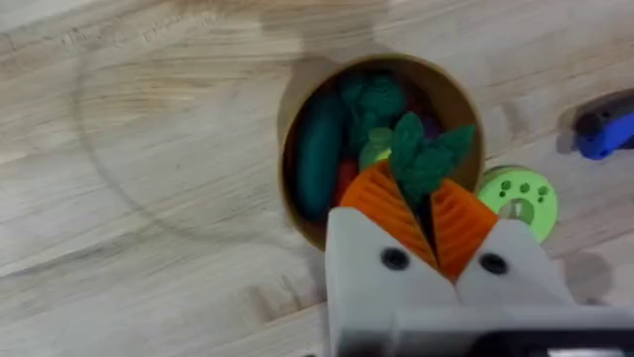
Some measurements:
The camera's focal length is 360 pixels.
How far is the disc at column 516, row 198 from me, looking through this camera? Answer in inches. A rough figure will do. 14
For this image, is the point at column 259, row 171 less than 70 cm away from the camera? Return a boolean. True
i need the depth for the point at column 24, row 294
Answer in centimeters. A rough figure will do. 33
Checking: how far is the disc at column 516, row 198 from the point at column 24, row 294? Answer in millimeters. 467
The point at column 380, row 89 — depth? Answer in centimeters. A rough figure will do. 25
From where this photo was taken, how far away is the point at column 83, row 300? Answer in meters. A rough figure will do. 0.33
